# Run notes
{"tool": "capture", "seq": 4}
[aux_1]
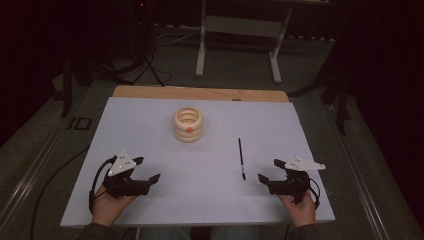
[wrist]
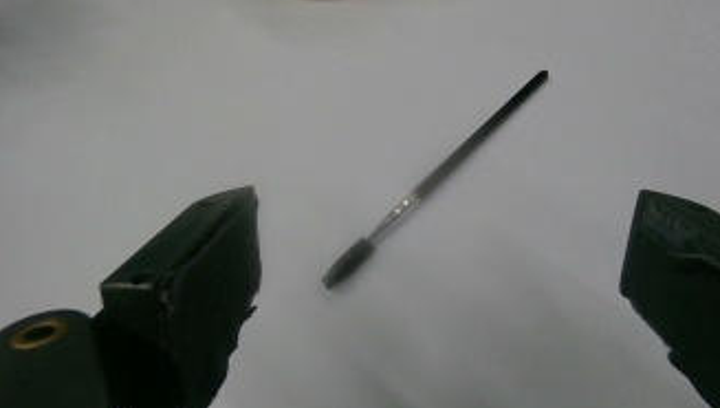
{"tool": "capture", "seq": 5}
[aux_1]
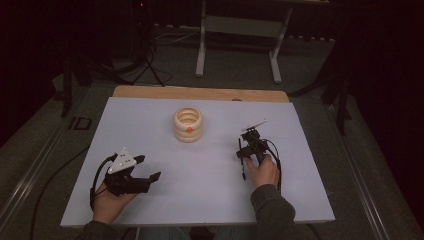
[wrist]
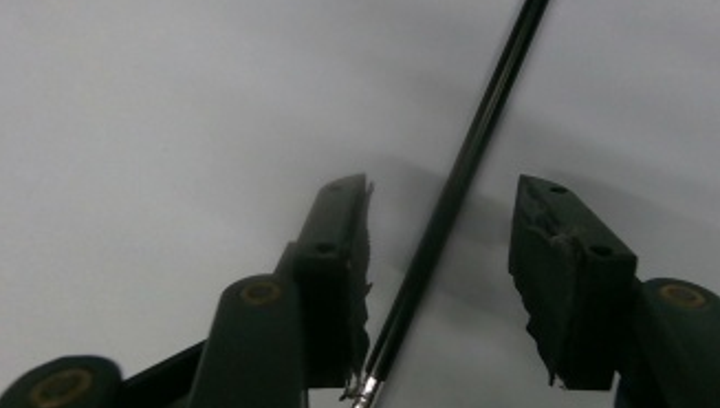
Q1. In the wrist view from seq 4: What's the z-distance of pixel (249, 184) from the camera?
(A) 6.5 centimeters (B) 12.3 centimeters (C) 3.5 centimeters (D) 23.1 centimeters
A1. (D) 23.1 centimeters

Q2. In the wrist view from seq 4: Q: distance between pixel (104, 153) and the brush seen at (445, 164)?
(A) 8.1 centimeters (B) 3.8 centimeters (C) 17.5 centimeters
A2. (C) 17.5 centimeters

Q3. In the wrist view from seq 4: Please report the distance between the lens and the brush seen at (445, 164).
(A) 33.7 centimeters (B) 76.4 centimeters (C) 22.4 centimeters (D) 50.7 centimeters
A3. (C) 22.4 centimeters

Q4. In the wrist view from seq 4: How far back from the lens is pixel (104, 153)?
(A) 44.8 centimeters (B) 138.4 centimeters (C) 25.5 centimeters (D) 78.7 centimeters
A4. (C) 25.5 centimeters

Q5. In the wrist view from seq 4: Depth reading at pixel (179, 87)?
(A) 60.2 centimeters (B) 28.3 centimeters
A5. (B) 28.3 centimeters

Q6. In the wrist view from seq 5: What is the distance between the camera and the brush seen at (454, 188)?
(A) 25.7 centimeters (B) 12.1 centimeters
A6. (B) 12.1 centimeters

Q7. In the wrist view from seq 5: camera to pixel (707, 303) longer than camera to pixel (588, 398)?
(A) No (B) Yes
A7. (A) No

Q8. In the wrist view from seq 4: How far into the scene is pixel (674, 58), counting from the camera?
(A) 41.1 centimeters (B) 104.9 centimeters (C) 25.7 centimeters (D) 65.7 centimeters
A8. (C) 25.7 centimeters

